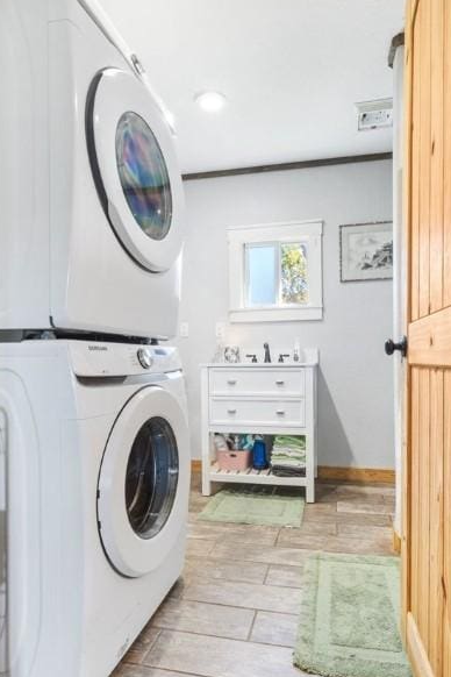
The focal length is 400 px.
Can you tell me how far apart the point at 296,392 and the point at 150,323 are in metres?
1.35

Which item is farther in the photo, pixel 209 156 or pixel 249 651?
pixel 209 156

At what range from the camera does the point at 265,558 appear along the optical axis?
165 centimetres

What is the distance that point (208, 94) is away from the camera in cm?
221

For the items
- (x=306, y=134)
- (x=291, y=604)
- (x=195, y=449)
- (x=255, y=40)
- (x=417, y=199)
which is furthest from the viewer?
(x=195, y=449)

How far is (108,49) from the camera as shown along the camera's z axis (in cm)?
112

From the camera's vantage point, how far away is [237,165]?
3.03 metres

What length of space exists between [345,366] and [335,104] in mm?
1613

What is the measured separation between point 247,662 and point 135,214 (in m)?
1.31

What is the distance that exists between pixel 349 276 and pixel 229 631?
2.28 metres

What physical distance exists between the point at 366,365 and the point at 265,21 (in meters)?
1.99

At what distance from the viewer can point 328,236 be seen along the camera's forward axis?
2.88m

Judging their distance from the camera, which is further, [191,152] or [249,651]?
[191,152]

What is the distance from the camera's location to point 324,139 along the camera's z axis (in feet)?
8.61

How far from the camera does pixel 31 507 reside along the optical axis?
0.89 m

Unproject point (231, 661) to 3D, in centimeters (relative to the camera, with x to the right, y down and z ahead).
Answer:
(2, 92, 108)

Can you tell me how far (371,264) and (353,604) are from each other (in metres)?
2.13

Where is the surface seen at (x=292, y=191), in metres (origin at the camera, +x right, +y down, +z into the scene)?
(0.50, -1.07, 2.96)

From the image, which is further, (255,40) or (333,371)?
(333,371)

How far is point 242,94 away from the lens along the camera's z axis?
7.31 ft

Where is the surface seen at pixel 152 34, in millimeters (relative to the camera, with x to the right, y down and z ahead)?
(-307, -1314, 1851)

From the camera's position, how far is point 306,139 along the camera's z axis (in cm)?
263

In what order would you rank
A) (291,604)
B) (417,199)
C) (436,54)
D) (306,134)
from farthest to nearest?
(306,134) > (291,604) > (417,199) > (436,54)
